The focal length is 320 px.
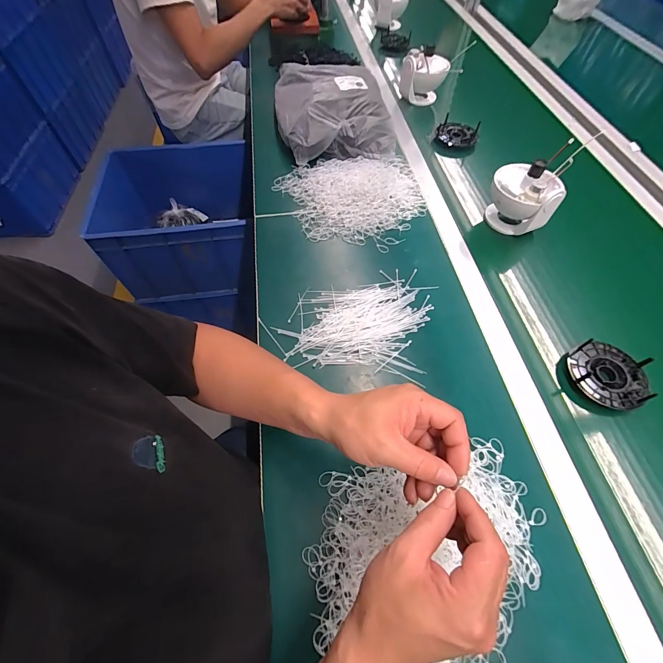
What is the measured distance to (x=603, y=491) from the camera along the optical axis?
1.263 feet

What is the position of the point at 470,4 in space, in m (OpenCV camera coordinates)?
(0.537, -1.258, 1.284)

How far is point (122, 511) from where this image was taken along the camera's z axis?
0.203 m

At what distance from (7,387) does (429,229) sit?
2.037ft

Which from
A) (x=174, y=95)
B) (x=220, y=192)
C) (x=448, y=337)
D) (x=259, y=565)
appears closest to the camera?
(x=259, y=565)

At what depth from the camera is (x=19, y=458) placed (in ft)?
0.546

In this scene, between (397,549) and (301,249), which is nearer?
(397,549)

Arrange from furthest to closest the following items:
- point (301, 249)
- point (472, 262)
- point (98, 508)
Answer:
point (472, 262)
point (301, 249)
point (98, 508)

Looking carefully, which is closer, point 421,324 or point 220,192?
point 421,324

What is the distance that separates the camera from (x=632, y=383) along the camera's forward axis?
43.7 centimetres

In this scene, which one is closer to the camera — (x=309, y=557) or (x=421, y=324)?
(x=309, y=557)

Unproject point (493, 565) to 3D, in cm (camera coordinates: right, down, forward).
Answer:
(10.3, 14.9, 19.9)

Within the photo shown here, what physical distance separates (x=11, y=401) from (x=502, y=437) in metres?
0.476

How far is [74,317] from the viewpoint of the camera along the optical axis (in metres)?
0.223

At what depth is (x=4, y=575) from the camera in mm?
144

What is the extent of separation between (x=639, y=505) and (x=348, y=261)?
19.94 inches

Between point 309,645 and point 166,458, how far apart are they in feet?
0.777

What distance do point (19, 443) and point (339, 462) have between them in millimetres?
304

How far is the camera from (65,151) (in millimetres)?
1682

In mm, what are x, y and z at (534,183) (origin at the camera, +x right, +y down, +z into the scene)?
(343, -249, 555)

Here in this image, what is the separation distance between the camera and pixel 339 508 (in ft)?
1.189

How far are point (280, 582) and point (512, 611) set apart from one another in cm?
23.8

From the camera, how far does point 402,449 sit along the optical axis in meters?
0.255
